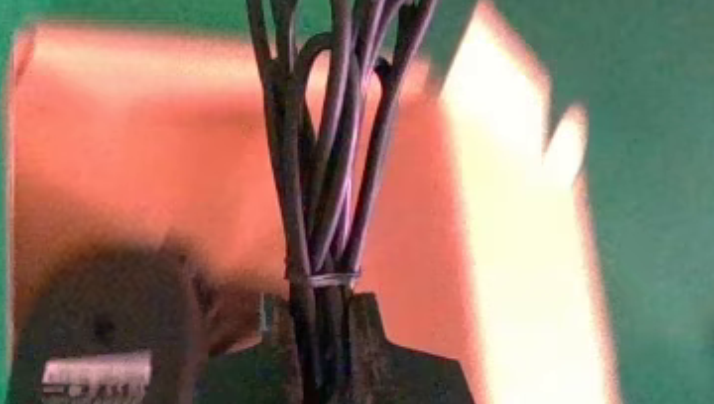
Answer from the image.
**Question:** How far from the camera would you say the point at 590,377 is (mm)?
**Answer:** 456 mm

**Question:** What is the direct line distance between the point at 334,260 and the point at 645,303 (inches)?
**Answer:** 15.7 in

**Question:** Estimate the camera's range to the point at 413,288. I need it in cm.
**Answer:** 38.5 cm

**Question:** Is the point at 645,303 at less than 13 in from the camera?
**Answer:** no

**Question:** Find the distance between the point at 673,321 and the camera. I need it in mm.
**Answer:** 517 mm

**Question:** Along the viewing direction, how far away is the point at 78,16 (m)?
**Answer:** 0.364 m

